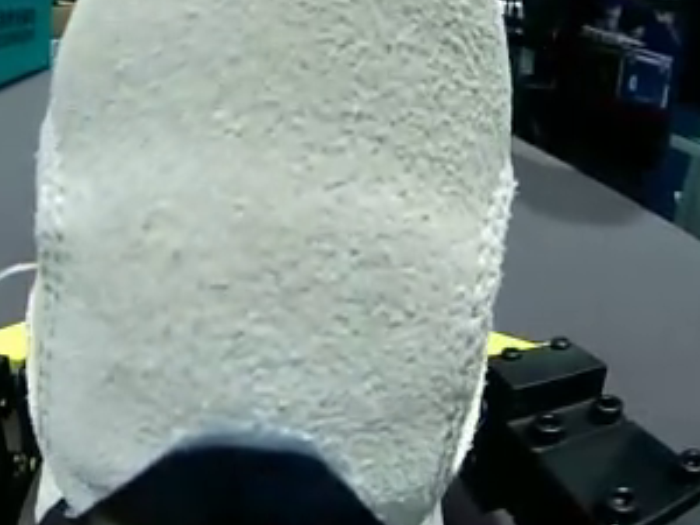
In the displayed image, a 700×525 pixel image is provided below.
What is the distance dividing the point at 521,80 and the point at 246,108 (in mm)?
2995

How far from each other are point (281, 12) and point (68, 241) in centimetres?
3.7

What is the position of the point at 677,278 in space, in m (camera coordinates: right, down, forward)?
(0.201, 0.023, 0.255)

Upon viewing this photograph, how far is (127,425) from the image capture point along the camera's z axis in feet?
0.176

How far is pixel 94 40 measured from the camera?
0.048 metres

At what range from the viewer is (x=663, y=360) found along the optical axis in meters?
0.182

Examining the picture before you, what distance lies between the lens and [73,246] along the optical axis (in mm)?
52

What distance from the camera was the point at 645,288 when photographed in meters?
0.243

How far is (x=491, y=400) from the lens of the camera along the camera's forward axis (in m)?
0.083

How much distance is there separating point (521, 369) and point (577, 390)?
1.1cm

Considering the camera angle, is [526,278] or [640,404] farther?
[526,278]

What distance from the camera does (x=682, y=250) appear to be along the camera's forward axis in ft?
0.966

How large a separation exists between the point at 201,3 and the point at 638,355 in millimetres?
211

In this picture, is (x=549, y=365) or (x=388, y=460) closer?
(x=388, y=460)

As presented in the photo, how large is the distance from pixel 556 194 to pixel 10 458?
38.7 centimetres

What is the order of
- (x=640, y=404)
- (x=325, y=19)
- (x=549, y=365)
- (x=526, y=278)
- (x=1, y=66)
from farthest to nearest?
(x=1, y=66) > (x=526, y=278) > (x=640, y=404) > (x=549, y=365) > (x=325, y=19)

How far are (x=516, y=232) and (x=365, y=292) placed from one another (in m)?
0.260

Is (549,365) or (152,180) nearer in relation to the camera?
(152,180)

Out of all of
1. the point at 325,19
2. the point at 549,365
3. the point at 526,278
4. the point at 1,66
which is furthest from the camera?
the point at 1,66

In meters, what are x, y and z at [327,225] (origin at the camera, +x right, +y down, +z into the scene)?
(-0.002, -0.004, 0.054)

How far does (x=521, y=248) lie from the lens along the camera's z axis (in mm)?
273

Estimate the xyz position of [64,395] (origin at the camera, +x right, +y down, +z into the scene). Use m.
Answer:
(-0.035, 0.019, 0.055)

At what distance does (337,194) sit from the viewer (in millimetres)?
53
